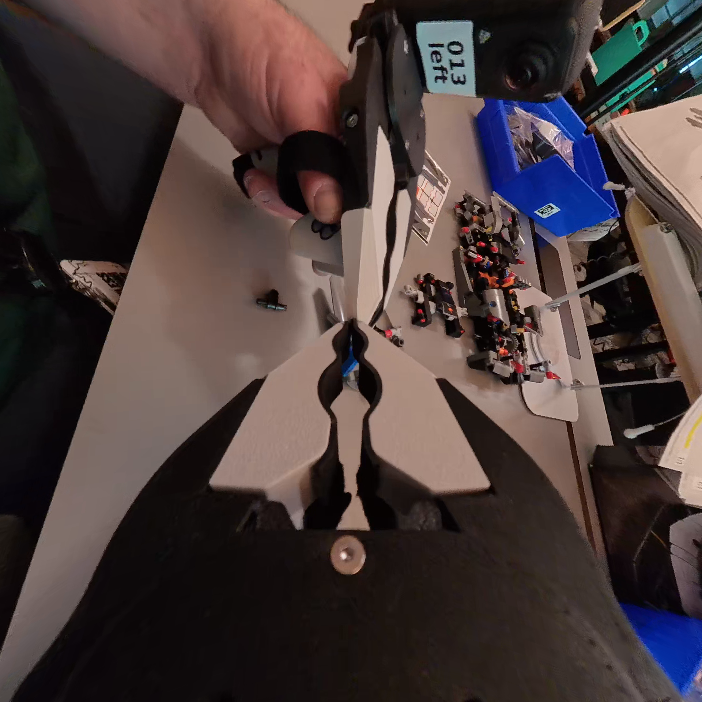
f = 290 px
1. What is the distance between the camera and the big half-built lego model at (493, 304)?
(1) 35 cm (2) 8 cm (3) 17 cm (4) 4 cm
1
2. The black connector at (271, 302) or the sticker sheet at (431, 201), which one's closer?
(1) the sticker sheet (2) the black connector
2
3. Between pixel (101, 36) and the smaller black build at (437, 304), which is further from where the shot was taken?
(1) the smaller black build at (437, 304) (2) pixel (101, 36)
1
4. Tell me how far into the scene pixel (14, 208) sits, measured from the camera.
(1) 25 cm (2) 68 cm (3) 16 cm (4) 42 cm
3
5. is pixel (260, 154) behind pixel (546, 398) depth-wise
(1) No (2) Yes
1
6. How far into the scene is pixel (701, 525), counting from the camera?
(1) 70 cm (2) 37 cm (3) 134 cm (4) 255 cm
2
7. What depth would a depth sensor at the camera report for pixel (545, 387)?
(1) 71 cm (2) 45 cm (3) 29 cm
2
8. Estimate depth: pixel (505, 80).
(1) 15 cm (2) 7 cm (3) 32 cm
1
